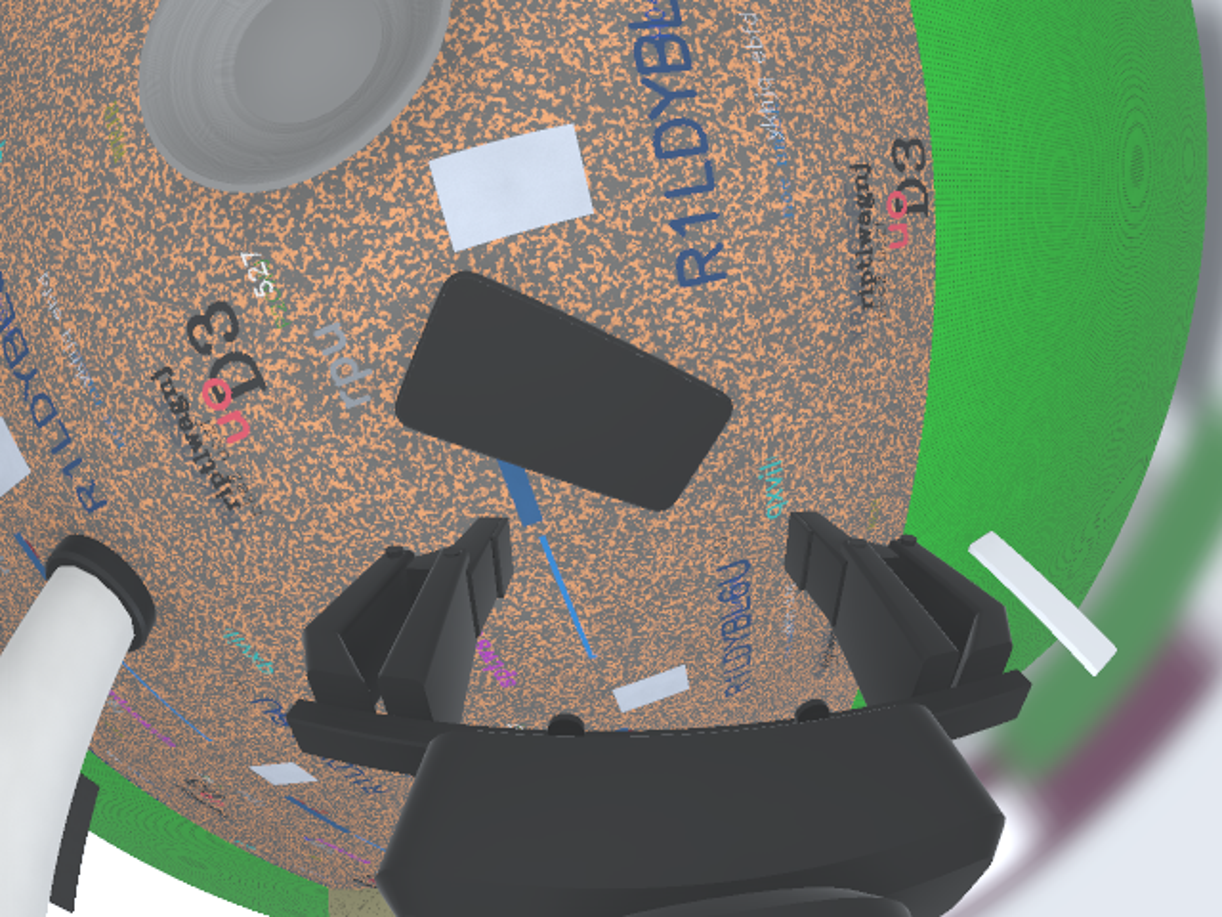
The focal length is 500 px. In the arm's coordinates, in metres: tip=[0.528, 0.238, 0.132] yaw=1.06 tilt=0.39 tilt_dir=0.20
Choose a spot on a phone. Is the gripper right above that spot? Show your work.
Phone: at (556, 396)
Where the gripper would land: (579, 405)
Gap right in the picture ≈ -0.010 m
Gap up in the picture ≈ 0.006 m
Picture right, in the arm's axes = (cos(yaw), sin(yaw)) = (cos(1.06), sin(1.06)) = (0.489, 0.872)
Picture up, in the arm's axes = (-sin(yaw), cos(yaw)) = (-0.872, 0.489)
Move = gap right * picture right + gap up * picture up = -0.010 * (0.489, 0.872) + 0.006 * (-0.872, 0.489) = (-0.010, -0.006) m
Target = tip + move = (0.528, 0.238) + (-0.010, -0.006) = (0.518, 0.232) m
Length of the move = sqrt((-0.010)^2 + (-0.006)^2) = 0.012 m
Lined up (within 0.02 m)? 0.012 < 0.02, so yes
